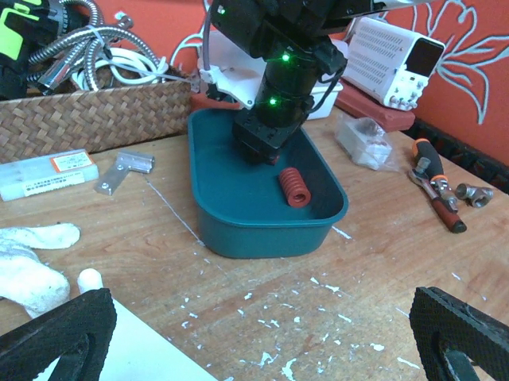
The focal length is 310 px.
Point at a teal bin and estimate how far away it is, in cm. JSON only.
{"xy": [239, 228], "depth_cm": 28.0}
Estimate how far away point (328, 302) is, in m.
0.302
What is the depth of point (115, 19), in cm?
51.2
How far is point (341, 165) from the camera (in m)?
0.521
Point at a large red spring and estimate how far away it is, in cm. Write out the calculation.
Position in the image: (297, 194)
Edge pixels: (287, 168), (302, 206)
Span in the image = √((302 − 287)² + (206 − 168)²) = 41 px
Physical span ≈ 5.6 cm
Distance from the camera = focal length × physical span ÷ span in the image = 310 × 5.6 ÷ 41 = 42.3 cm
